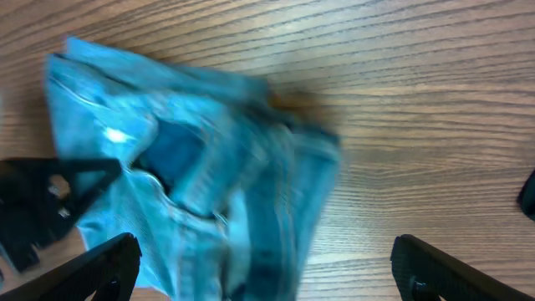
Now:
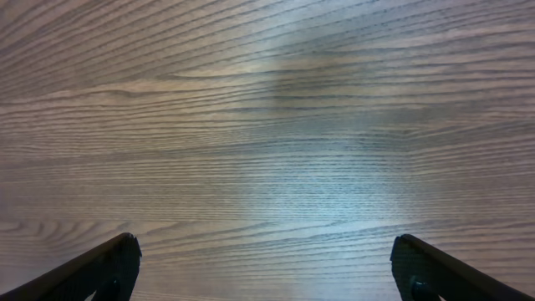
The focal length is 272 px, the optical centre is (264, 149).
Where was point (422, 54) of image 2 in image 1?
[394, 103]
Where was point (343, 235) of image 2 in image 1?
[318, 266]
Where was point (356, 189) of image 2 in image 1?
[331, 222]
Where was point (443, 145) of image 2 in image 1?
[411, 185]
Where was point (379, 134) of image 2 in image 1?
[355, 171]
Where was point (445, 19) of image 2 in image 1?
[415, 75]
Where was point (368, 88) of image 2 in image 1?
[346, 128]
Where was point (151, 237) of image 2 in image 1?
hidden
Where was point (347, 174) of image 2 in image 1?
[323, 207]
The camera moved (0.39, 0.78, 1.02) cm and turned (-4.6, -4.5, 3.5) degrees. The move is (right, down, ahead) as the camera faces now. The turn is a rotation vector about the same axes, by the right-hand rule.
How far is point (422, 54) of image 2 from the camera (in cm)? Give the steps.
In image 1: (394, 103)
Lens distortion: small
With the camera's turn undone = (394, 103) rotated by (4.6, 4.5, -3.5) degrees = (420, 69)
Disparity in y = 69 - 54 = 15 px
Pixels from centre = 69 - 149 = -80 px
Depth = (focal length * move down - pixels from centre * move ahead) / disparity = (272 * 0.78 - (-80) * 1.02) / 15 = (212.16 - (-81.6)) / 15 = 293.76 / 15 = 19.6 cm
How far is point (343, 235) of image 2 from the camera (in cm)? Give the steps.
In image 1: (318, 266)
Lens distortion: small
With the camera's turn undone = (318, 266) rotated by (4.6, 4.5, -3.5) degrees = (345, 239)
Disparity in y = 239 - 235 = 4 px, too small to triangulate
Depth ≈ 27.6 cm
